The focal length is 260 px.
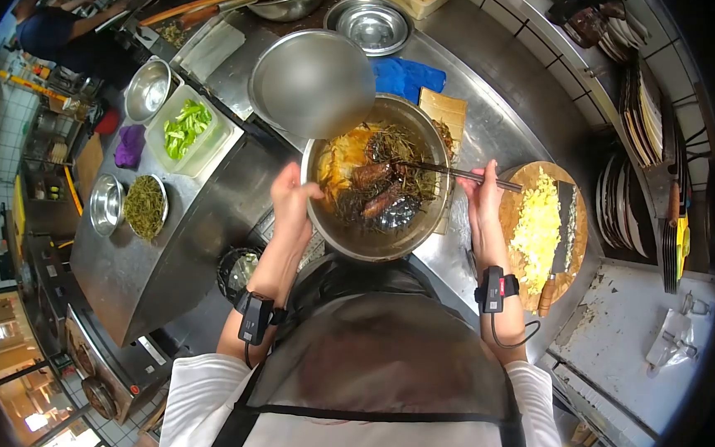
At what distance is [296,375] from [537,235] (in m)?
0.542

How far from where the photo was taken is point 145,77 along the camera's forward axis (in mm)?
428

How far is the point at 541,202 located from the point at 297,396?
23.03 inches

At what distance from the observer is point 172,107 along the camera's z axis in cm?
49.7

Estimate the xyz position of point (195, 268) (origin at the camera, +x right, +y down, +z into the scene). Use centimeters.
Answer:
(-76.2, 22.0, 101.5)

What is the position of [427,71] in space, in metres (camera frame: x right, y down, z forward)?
(0.190, -0.390, 0.556)

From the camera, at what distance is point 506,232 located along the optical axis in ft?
1.615

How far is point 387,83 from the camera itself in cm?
54.0

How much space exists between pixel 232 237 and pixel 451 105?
1.000m

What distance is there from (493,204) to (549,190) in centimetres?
24.1

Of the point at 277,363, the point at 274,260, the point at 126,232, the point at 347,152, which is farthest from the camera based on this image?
the point at 126,232

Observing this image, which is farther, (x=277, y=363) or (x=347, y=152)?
(x=347, y=152)

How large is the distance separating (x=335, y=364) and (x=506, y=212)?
468 millimetres

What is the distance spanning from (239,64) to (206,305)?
143.6 cm

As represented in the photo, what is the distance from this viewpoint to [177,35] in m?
0.571

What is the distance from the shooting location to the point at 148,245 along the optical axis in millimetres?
561

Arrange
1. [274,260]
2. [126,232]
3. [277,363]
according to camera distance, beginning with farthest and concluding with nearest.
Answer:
[126,232]
[274,260]
[277,363]

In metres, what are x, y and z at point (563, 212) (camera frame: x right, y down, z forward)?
(0.517, -0.022, 0.482)

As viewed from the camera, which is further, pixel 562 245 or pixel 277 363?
pixel 562 245

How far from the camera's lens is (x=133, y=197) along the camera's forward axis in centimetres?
47.5

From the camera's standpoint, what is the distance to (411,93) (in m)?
0.560

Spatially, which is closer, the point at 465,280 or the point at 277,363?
the point at 277,363

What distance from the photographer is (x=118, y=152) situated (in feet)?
1.781
